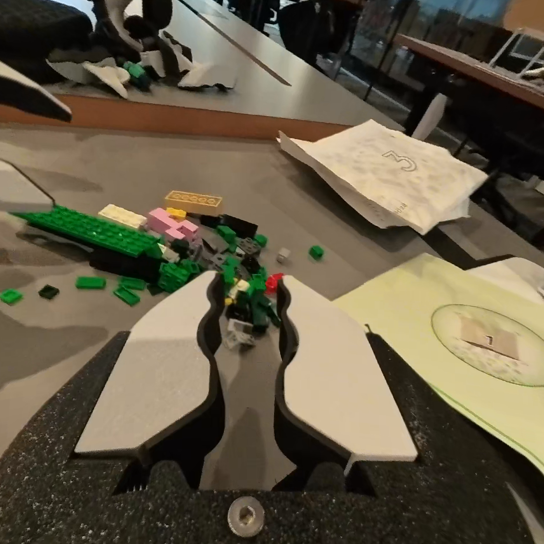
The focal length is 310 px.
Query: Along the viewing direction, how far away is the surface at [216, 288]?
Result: Close to 11.9 centimeters.
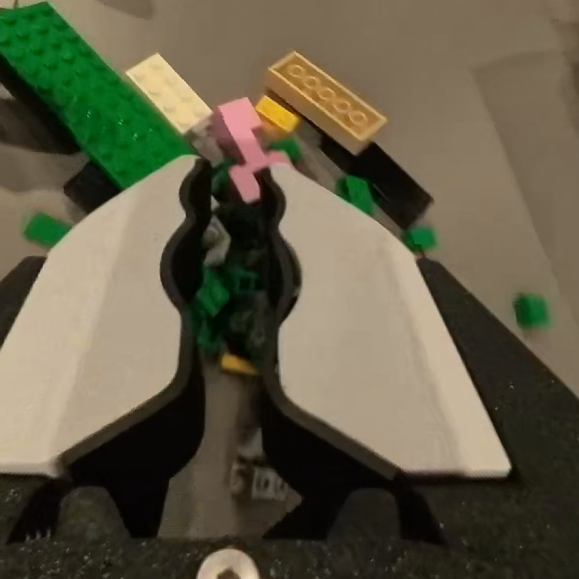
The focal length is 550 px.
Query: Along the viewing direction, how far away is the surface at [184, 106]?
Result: Close to 19.3 centimeters.
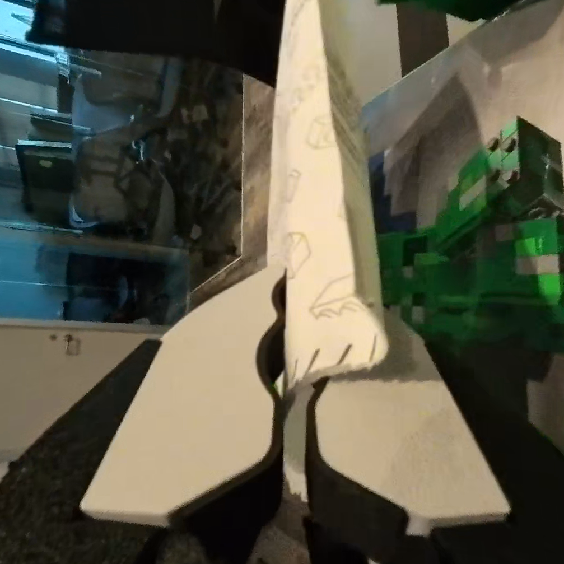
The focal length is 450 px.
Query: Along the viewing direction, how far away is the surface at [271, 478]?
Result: Close to 7.1 centimeters.
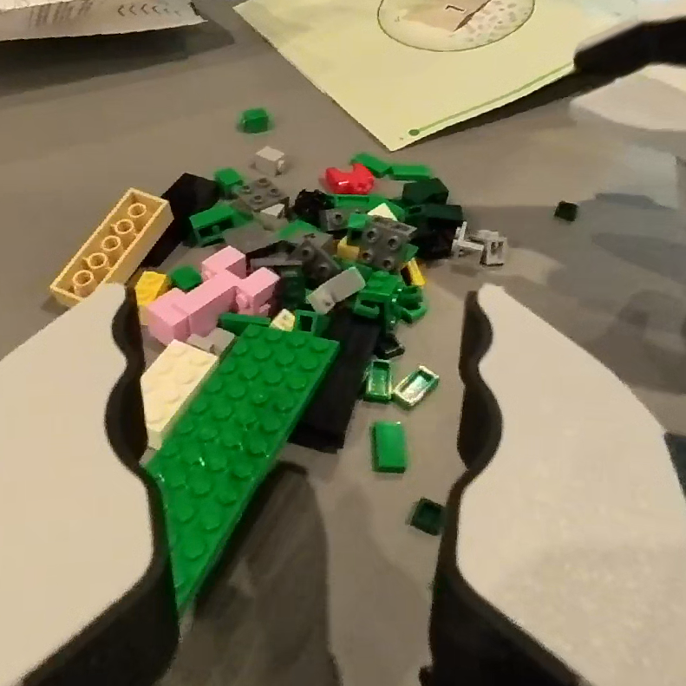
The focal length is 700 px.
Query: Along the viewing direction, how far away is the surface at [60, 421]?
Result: Close to 9.0 centimeters.
